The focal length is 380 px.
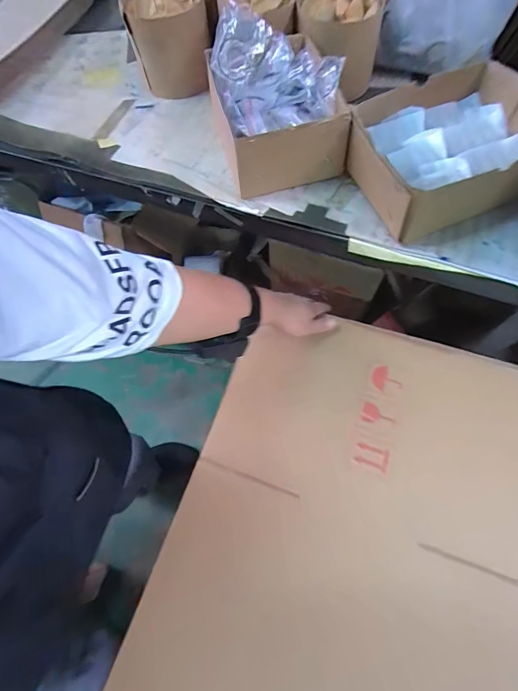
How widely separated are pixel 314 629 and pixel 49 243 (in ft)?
2.08

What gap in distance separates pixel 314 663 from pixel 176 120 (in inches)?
31.92

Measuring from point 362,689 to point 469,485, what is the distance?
0.30m

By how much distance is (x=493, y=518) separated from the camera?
530mm

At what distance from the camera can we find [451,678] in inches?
19.20

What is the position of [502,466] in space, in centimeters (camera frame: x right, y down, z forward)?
(34.0, 16.6, 53.1)

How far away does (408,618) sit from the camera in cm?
55.1

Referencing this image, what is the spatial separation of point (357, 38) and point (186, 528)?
2.780 feet

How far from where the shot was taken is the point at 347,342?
0.57 metres

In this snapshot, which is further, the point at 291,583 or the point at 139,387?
the point at 139,387

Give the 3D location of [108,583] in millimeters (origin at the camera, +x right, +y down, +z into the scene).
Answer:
(-379, 594, 1014)

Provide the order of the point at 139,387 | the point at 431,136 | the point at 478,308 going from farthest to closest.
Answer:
the point at 139,387 > the point at 478,308 > the point at 431,136

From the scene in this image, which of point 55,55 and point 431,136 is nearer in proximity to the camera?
point 431,136

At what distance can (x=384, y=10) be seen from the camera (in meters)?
0.50

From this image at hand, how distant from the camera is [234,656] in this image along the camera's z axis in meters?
0.60

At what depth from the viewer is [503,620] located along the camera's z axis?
0.49 meters

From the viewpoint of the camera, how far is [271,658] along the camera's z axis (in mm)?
581

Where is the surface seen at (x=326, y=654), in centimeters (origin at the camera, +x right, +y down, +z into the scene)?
(9.5, 42.8, 56.2)

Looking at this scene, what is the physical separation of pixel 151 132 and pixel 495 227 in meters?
0.50

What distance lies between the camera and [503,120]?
0.45 m

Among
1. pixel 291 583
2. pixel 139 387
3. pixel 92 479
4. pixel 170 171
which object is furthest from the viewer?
pixel 139 387

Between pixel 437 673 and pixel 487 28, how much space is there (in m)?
0.86

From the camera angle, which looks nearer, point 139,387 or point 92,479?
point 92,479
